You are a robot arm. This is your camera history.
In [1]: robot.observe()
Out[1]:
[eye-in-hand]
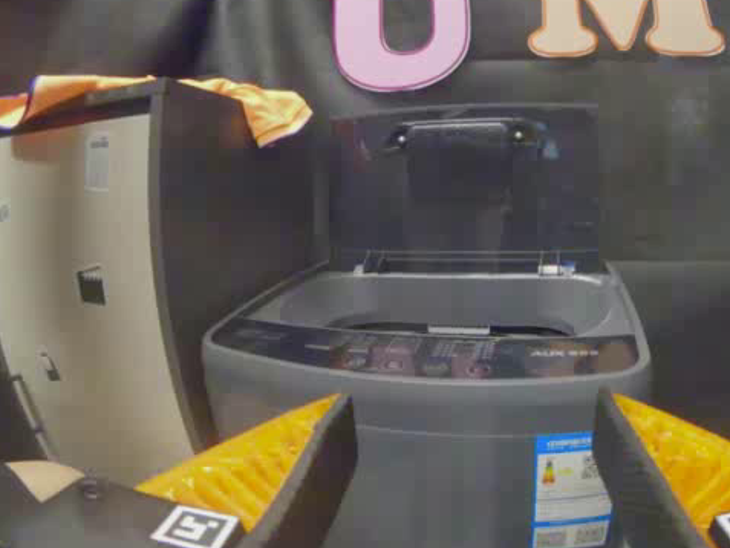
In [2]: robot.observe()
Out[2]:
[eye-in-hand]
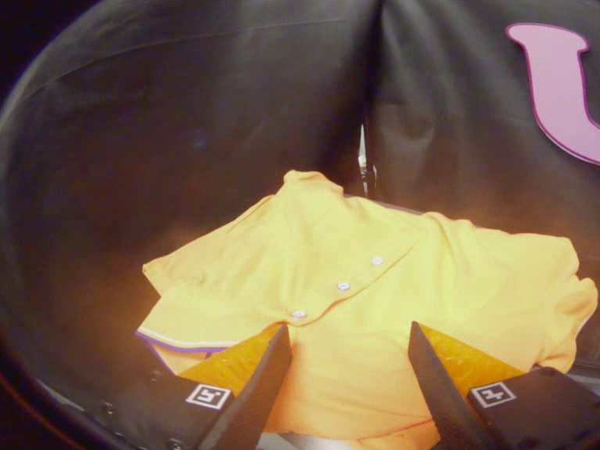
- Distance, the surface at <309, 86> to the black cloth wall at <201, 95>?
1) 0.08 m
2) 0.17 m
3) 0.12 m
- 2
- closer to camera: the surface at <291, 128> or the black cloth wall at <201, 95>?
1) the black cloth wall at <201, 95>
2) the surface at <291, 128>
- 1
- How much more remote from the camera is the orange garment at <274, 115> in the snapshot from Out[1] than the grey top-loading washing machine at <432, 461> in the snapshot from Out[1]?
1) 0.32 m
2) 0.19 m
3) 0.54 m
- 2
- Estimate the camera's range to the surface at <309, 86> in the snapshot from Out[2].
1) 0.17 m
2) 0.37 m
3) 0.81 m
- 2
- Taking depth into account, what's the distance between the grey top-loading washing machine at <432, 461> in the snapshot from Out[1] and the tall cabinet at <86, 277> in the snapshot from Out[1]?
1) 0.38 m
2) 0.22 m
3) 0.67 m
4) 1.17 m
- 1
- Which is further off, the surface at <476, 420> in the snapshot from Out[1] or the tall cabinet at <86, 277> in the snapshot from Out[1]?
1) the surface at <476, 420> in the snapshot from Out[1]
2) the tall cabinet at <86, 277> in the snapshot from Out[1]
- 2
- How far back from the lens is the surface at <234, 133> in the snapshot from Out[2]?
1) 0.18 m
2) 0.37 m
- 2
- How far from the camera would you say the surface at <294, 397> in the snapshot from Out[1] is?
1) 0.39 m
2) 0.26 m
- 1
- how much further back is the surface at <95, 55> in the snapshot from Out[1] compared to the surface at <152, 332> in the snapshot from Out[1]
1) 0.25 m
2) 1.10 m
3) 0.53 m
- 1
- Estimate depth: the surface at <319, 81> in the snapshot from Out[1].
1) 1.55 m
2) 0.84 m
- 2
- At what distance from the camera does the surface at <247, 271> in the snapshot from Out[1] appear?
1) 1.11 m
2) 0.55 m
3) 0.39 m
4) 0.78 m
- 2
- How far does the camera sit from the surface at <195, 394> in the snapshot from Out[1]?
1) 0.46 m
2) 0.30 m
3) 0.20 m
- 1
